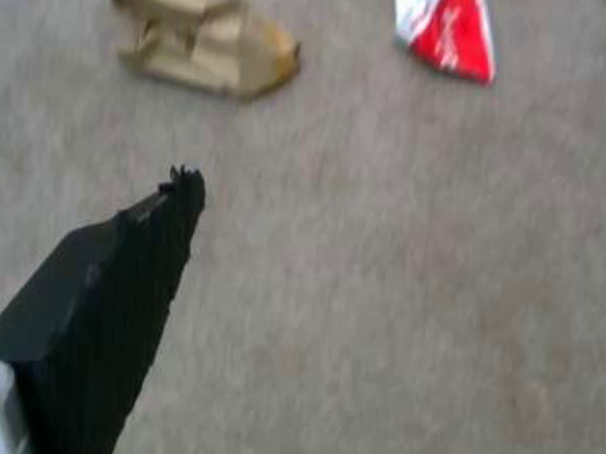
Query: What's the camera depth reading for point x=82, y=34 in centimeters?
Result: 58.7
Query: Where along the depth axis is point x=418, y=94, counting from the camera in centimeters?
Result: 48.2
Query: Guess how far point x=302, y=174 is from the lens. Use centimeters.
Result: 45.0
